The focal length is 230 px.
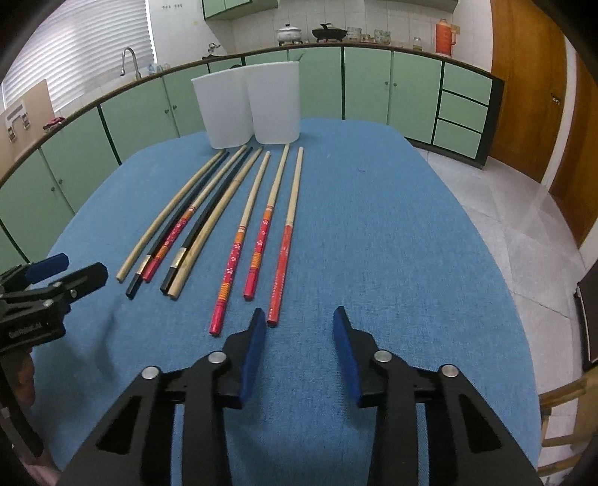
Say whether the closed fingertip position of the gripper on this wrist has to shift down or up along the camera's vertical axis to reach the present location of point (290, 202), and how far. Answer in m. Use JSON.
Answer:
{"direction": "up", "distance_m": 0.082}

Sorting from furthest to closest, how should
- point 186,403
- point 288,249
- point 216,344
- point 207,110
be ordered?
point 207,110 > point 288,249 > point 216,344 > point 186,403

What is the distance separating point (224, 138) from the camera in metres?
0.298

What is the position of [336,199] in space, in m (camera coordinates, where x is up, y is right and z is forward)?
(0.050, 0.034, 0.201)

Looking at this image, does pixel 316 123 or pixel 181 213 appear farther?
pixel 316 123

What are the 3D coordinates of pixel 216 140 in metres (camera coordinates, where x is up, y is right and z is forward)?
(0.172, -0.125, 0.299)

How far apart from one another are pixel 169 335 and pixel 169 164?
0.960 ft

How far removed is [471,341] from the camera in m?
0.104

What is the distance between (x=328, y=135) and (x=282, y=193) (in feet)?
0.553

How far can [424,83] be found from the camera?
1.070 m

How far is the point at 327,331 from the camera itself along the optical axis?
0.399ft

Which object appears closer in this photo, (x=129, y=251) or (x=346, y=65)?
(x=129, y=251)

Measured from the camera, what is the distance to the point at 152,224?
19.2cm

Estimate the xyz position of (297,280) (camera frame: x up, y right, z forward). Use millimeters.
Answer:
(-17, -1, 146)

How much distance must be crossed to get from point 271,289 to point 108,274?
0.529 ft

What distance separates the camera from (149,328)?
4.93 inches

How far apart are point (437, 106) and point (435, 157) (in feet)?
1.303

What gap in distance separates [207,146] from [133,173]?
5.86 inches

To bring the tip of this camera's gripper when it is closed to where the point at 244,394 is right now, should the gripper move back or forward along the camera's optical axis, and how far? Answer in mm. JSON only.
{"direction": "back", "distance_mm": 65}

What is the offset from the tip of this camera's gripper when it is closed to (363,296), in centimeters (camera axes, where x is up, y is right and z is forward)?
(1.1, 3.8, 0.5)

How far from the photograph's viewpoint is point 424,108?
121.2 centimetres

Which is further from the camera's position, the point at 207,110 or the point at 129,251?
the point at 207,110

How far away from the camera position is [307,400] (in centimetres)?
9.7

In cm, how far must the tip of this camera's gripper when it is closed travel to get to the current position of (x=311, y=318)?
0.6

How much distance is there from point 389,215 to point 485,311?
0.111m

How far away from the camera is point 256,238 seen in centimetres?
16.9

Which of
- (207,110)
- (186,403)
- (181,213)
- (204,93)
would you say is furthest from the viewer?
(207,110)
